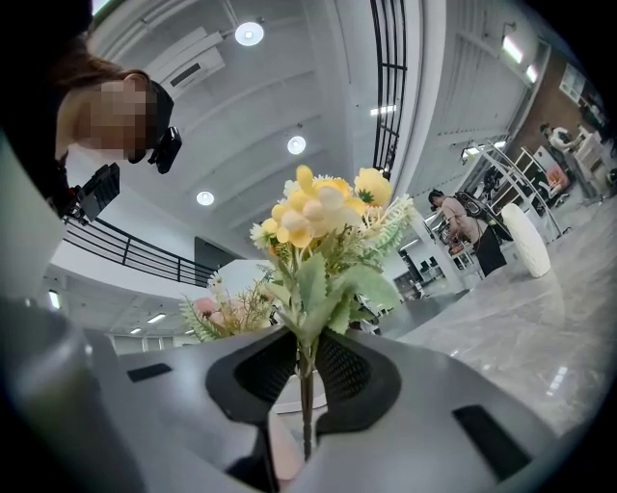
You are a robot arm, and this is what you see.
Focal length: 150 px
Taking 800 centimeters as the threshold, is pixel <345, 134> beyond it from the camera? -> no
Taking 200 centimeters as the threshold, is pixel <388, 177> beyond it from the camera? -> yes
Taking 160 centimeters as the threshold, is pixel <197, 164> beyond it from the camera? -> yes
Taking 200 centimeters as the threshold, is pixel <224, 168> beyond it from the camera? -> yes
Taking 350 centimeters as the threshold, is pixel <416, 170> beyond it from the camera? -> no
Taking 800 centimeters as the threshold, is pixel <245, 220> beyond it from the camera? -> no
